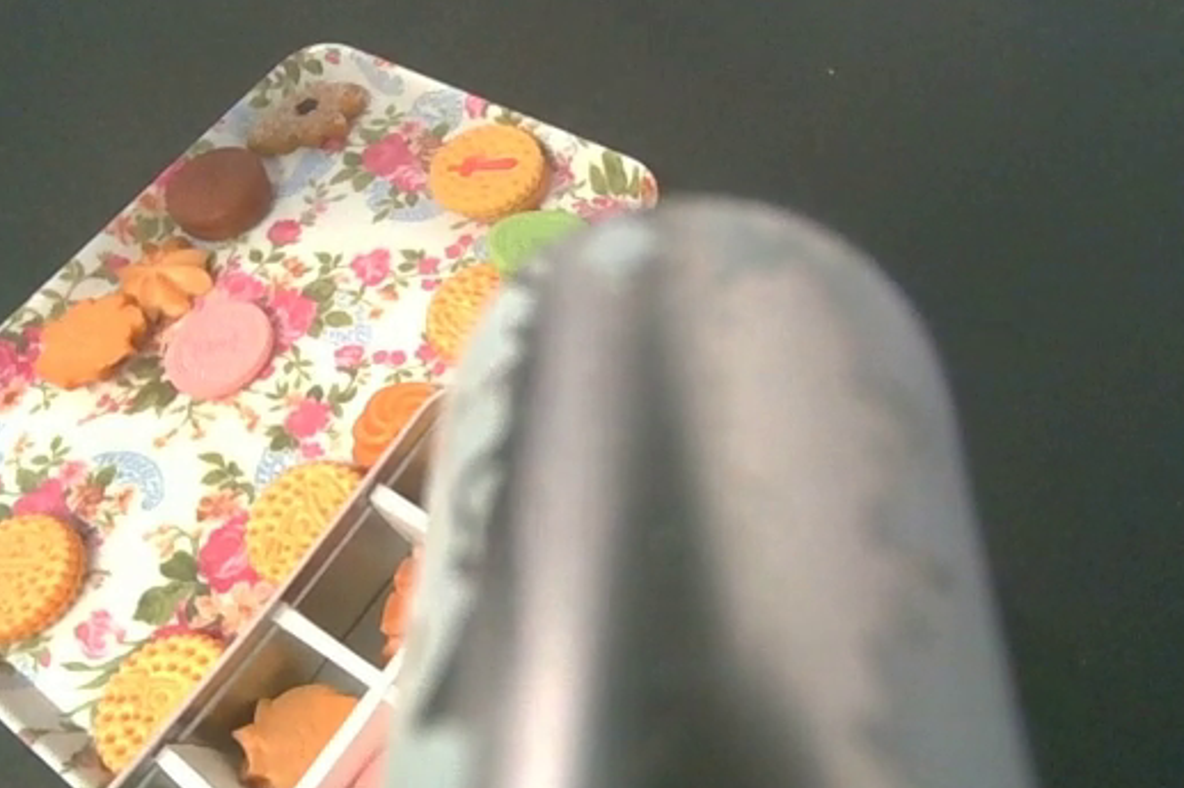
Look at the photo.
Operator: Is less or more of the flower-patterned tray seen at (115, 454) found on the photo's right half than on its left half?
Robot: Less
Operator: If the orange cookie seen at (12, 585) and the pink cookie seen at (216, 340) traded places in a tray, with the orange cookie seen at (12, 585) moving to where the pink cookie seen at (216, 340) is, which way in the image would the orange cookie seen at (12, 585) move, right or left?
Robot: Right
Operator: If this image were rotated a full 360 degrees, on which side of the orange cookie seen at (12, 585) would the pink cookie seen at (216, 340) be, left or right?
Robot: Right
